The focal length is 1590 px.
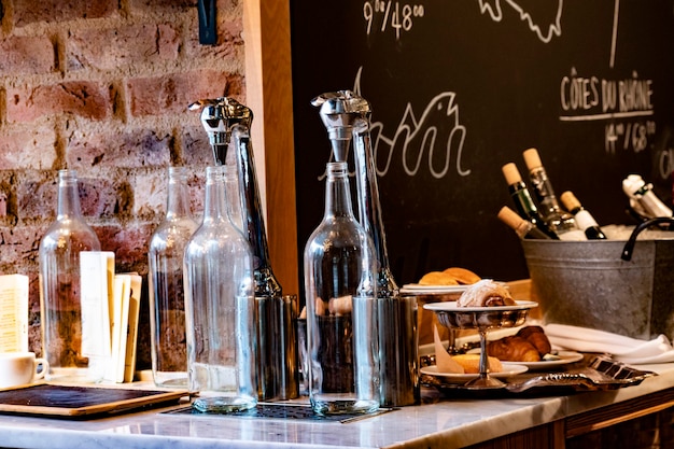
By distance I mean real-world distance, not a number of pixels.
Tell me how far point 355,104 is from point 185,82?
2.06 feet

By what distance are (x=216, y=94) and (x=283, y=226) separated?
0.27 m

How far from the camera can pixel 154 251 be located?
2.70 metres

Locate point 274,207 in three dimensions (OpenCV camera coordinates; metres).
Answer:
(-0.11, -0.03, 2.74)

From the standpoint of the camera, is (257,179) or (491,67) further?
(491,67)

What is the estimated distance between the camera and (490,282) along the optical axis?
2.50m

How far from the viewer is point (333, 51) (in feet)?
10.1

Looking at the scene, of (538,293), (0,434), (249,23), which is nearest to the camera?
(0,434)

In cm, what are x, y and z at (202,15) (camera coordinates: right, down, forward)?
(-24, -37, 280)

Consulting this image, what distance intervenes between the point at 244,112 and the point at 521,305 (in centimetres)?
52

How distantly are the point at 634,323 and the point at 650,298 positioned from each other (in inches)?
2.6

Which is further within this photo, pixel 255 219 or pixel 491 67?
pixel 491 67

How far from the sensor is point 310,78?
296 centimetres

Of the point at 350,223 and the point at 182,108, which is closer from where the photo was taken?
the point at 350,223

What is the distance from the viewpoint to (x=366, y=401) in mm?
2254

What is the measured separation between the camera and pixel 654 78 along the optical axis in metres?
4.57

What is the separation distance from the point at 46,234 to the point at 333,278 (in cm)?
77

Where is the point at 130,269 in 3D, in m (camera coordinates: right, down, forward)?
(-0.38, 0.08, 2.95)

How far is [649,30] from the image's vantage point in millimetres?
4594

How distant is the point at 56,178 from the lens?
3023 millimetres

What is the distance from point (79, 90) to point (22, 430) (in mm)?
957

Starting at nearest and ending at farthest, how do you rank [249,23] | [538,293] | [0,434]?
[0,434] < [249,23] < [538,293]

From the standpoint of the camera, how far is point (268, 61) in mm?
2748
